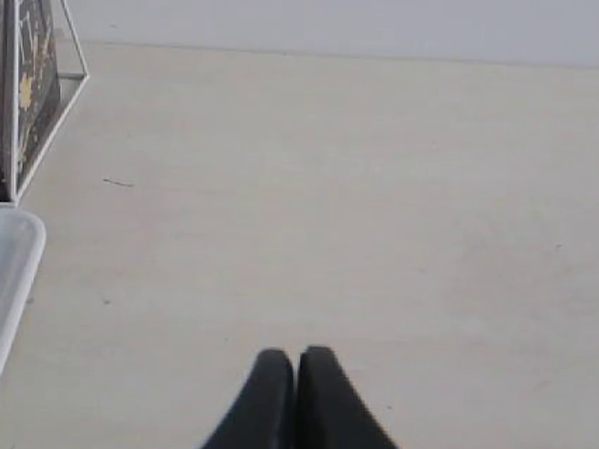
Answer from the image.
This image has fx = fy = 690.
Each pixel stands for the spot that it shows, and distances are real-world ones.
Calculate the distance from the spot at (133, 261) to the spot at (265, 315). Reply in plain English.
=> It comes to 8.8 cm.
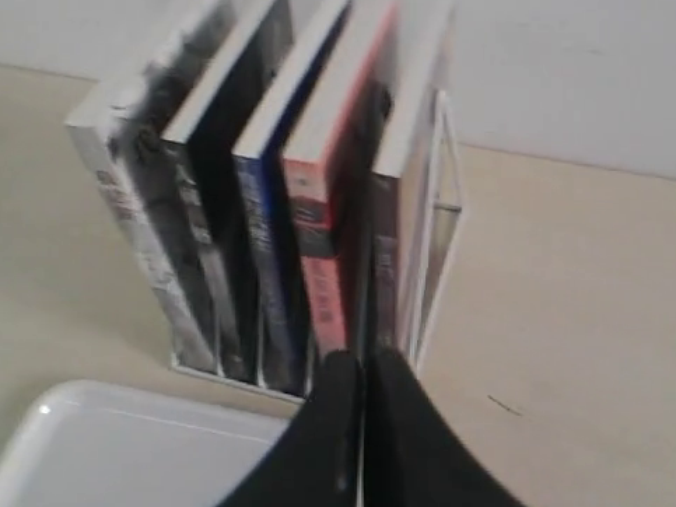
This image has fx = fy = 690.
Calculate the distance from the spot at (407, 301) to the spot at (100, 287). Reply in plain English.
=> It comes to 26.6 cm.
